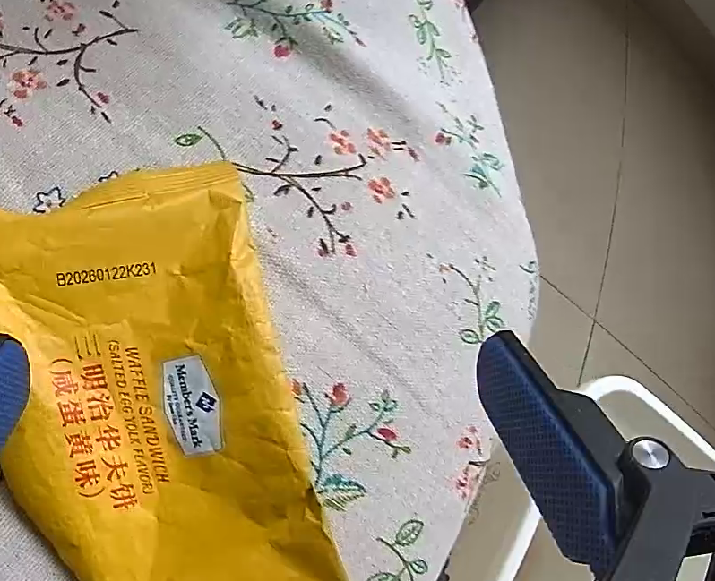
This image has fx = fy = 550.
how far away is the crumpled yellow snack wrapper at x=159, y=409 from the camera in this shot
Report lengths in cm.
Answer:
Roughly 12.4 cm.
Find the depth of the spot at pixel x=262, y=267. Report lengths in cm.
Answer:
15.3 cm, roughly.
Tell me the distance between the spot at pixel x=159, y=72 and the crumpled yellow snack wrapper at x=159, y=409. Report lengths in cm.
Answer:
Somewhere around 10.1 cm.
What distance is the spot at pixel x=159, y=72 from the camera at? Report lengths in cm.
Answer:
I'd estimate 15.2 cm.
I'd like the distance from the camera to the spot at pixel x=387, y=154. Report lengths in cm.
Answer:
The spot at pixel x=387, y=154 sits about 18.6 cm away.
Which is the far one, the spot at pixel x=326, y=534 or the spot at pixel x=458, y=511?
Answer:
That would be the spot at pixel x=458, y=511.
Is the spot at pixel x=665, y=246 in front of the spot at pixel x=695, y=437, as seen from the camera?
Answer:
Nope.
